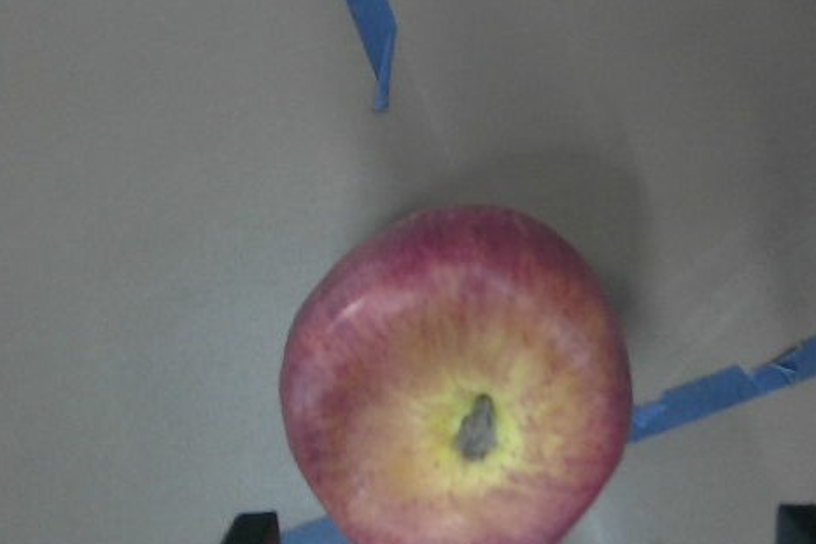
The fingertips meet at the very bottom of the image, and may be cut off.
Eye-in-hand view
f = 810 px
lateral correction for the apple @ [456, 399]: left
